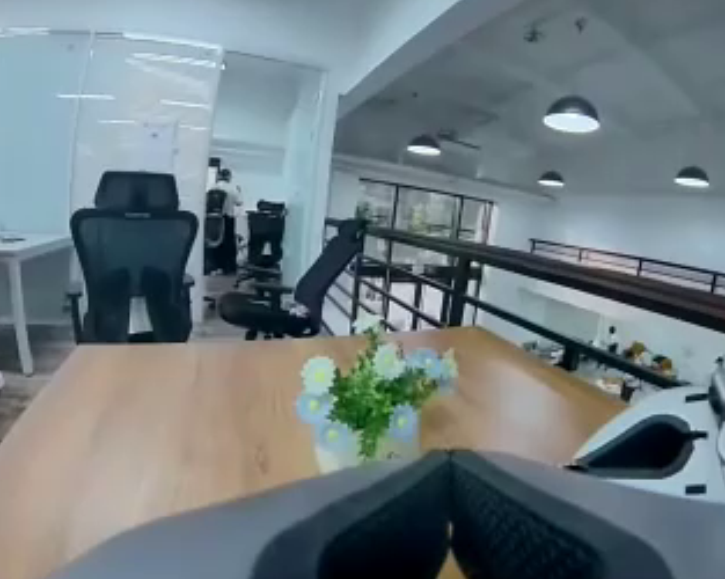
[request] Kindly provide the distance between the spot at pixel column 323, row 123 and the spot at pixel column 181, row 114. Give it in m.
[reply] about 1.1 metres
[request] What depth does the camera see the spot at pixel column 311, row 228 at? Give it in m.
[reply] about 3.0 metres
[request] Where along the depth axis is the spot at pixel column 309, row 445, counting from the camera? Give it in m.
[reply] about 0.4 metres
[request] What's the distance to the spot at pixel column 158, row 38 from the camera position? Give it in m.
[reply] about 2.3 metres
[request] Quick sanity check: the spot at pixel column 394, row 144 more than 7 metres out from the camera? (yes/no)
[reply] no
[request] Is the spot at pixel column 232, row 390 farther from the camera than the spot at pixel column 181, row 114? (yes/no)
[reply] no
